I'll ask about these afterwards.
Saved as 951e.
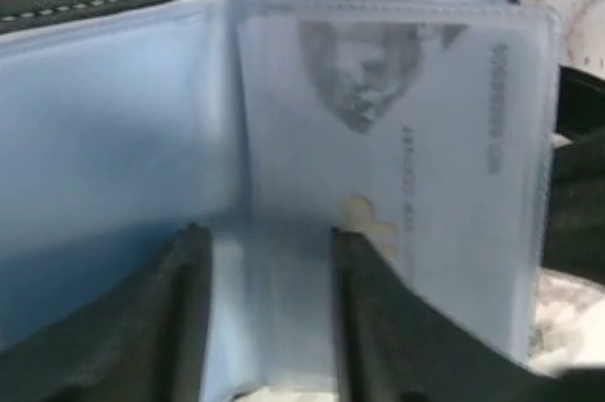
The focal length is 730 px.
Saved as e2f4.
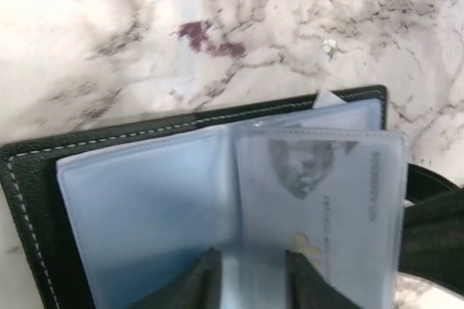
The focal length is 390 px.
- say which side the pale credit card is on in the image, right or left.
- Right.
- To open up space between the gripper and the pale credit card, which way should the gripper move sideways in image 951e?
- Left.
